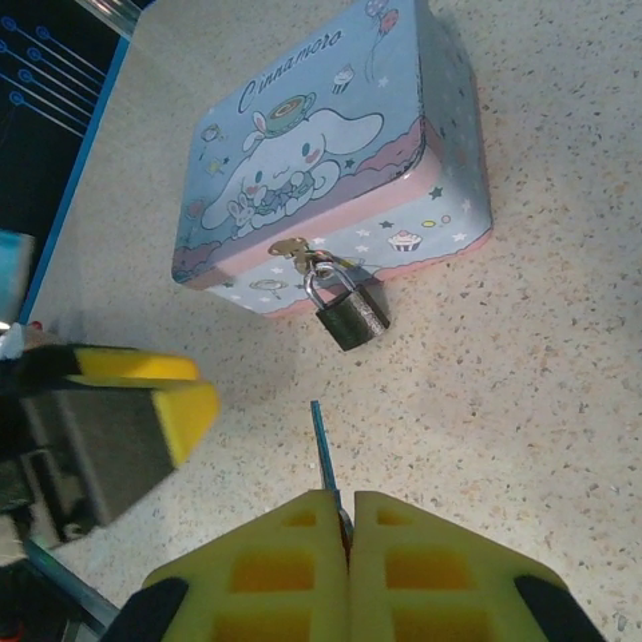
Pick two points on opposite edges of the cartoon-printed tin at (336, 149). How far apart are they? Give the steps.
True span ~ 18.3 cm
Opposite edges: (182, 201), (475, 104)
Span in pixels = sqrt((475 - 182)**2 + (201 - 104)**2) = 309 px
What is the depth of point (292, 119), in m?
0.279
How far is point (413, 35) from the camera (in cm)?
23.7
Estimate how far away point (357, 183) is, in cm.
23.0
